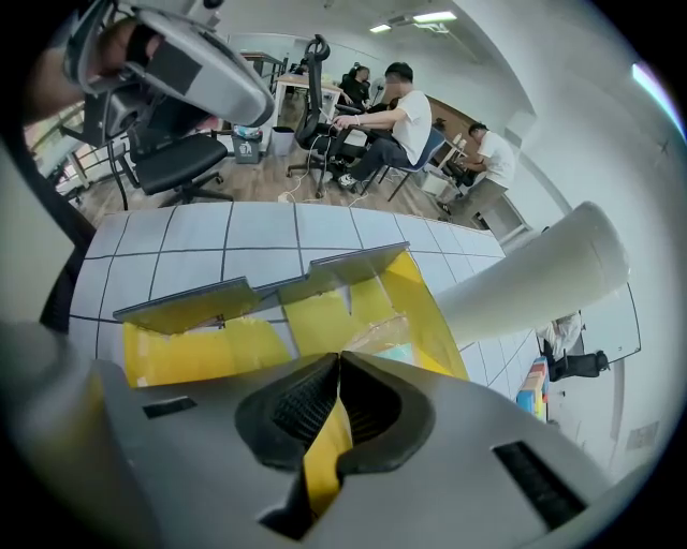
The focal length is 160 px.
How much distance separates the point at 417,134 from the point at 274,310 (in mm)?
1461

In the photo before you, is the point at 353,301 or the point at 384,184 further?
the point at 384,184

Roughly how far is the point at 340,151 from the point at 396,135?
1.531 feet

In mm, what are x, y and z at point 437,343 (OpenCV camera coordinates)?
(75, 57, 111)

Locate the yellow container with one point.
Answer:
(181, 353)

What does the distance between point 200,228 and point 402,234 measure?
0.240m

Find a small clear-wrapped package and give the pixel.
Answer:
(381,335)

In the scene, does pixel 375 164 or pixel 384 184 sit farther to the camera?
pixel 384 184

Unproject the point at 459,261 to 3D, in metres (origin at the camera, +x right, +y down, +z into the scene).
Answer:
(0.196, -0.018, 0.235)

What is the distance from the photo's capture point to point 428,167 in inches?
76.17

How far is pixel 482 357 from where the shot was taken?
165 millimetres

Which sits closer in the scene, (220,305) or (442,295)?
(220,305)

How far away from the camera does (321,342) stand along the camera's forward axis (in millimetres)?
121

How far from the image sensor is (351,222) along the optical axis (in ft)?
0.632

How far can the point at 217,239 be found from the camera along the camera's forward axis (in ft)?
0.430

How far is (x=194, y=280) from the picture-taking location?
0.359 ft

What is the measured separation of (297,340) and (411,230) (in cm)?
20.9

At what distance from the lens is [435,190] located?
205.2 cm

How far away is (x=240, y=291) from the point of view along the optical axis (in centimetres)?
8.0
